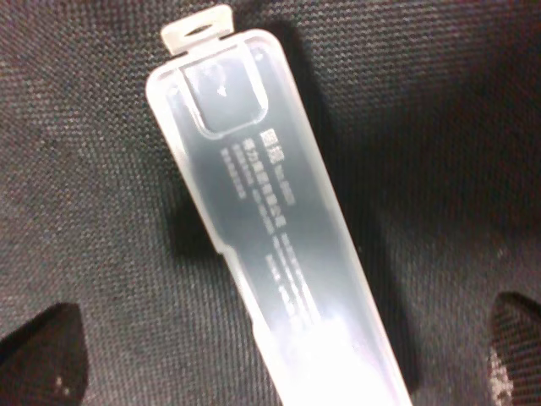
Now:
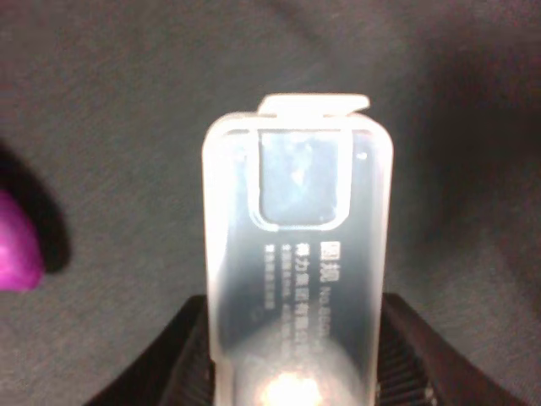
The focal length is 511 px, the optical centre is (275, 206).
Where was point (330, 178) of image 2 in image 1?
moved
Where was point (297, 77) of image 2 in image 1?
out of view
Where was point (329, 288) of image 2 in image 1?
moved
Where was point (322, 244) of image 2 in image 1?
moved
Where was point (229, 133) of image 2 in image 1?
moved
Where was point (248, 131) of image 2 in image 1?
moved
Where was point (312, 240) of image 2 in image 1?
moved
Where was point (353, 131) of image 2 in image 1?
moved
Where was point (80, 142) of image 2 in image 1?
out of view
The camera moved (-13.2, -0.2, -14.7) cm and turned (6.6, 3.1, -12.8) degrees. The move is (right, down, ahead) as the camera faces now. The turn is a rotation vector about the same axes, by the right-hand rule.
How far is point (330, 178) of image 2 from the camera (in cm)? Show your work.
In image 1: it moved, so can't triangulate
Estimated depth ≈ 9.2 cm
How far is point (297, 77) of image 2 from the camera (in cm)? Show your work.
In image 1: out of view, so can't triangulate
Estimated depth ≈ 25.8 cm
